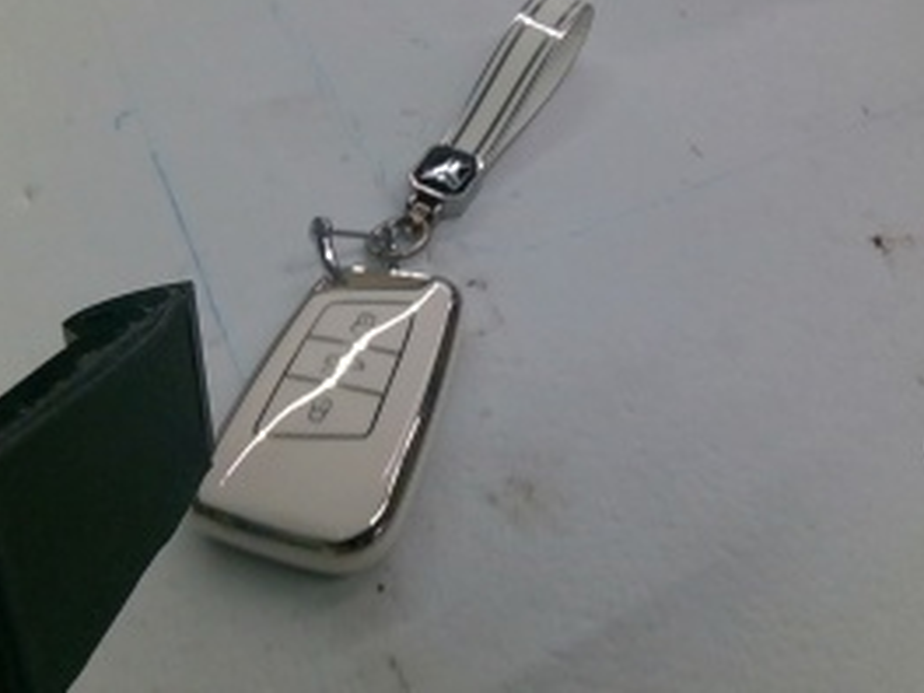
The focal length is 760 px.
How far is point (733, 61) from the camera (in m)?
0.26
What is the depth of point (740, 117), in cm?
24.0
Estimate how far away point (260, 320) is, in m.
0.18
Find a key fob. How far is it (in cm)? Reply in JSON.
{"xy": [320, 446], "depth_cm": 14.6}
